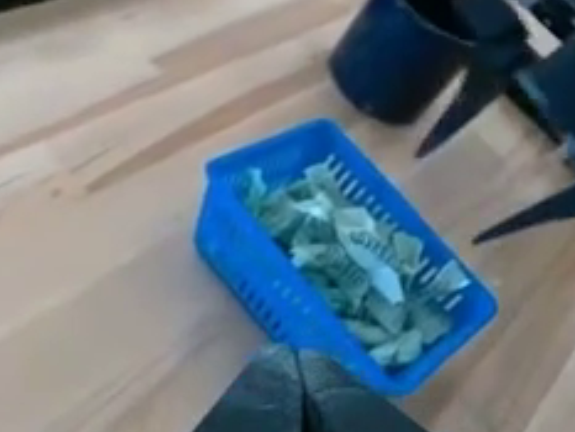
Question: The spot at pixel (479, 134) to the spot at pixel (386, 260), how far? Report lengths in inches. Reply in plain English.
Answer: Estimated: 11.6 in.

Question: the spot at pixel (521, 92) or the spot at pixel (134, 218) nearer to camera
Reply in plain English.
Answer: The spot at pixel (134, 218) is the nearer one.

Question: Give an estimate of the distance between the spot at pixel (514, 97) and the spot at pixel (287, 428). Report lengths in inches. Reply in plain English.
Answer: That's roughly 29.1 in.

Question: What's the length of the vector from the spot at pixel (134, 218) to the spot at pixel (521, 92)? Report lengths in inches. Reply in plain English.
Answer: Around 18.9 in.

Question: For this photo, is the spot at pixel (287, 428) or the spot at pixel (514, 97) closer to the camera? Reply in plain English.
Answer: The spot at pixel (287, 428).

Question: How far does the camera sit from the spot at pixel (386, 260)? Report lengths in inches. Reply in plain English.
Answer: About 17.0 in.

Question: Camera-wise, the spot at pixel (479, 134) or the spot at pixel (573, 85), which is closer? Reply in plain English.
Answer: The spot at pixel (573, 85), by the look of it.

